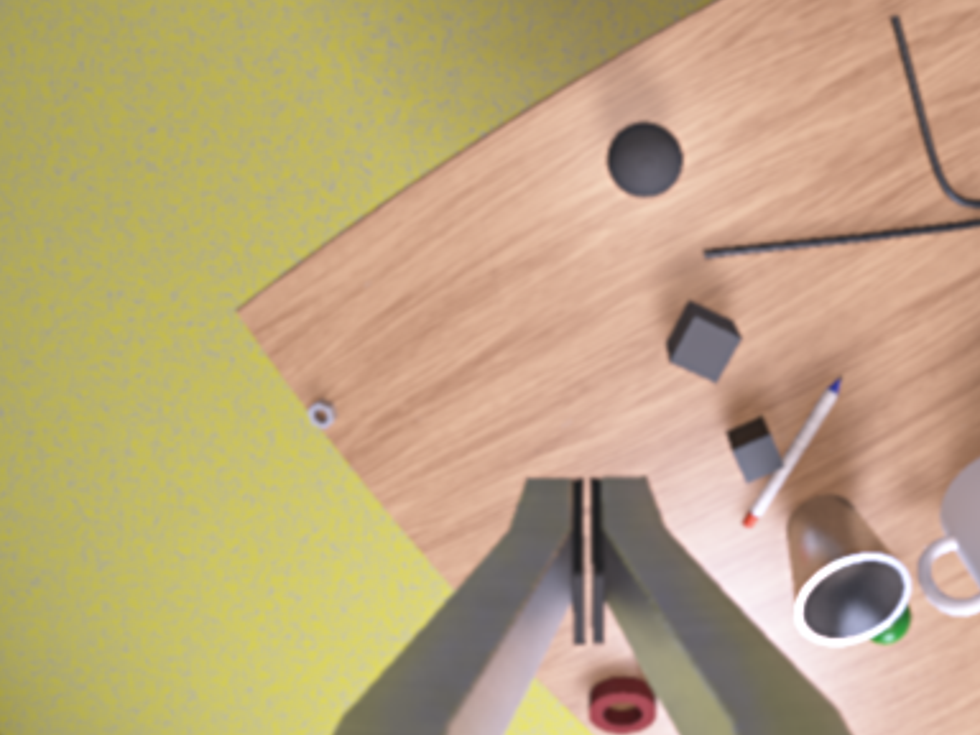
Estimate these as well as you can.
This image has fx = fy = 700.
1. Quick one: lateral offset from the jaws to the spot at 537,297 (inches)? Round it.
1 in left
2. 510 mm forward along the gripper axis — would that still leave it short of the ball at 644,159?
No
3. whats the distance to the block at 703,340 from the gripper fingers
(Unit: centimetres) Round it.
25 cm
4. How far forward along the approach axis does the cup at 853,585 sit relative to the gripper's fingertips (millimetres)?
221 mm
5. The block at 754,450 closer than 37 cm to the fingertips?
Yes
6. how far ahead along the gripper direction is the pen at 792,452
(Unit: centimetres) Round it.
26 cm
